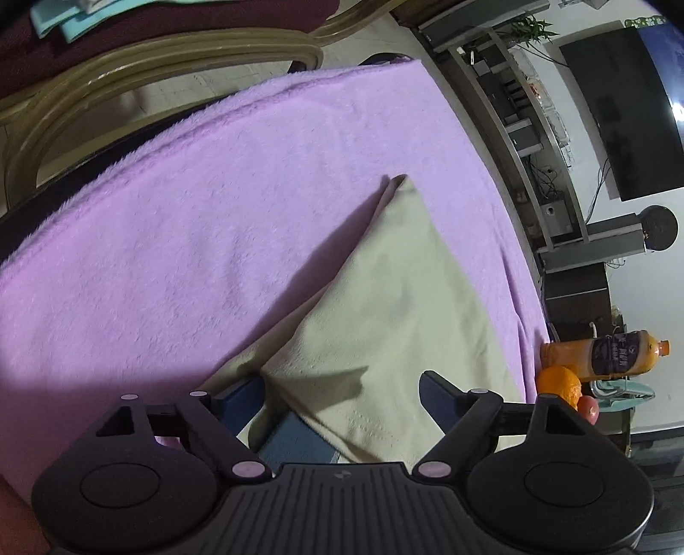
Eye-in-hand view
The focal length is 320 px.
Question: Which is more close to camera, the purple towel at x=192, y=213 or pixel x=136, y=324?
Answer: Pixel x=136, y=324, by the look of it.

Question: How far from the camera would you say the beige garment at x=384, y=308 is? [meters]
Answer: The camera is 0.203 m from the beige garment at x=384, y=308.

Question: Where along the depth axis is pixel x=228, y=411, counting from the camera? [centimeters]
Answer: About 10.3 cm.

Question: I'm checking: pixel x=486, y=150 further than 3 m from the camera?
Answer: Nope

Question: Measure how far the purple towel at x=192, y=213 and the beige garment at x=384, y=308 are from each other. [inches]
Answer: Around 5.0 in, point to point.

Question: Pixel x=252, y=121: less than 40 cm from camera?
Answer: Yep

